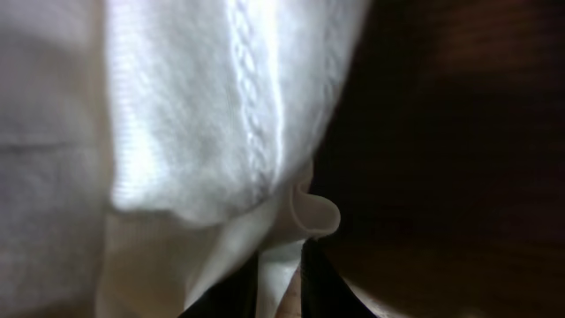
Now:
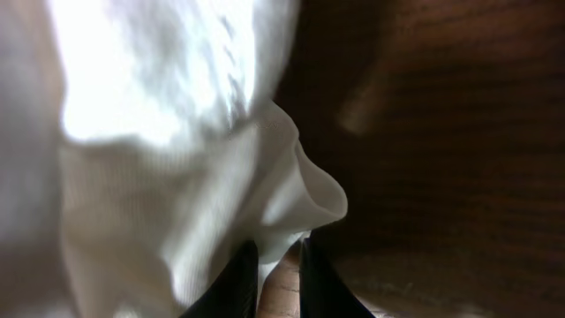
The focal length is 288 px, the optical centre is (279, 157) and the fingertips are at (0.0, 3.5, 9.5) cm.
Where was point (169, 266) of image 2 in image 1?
[187, 291]
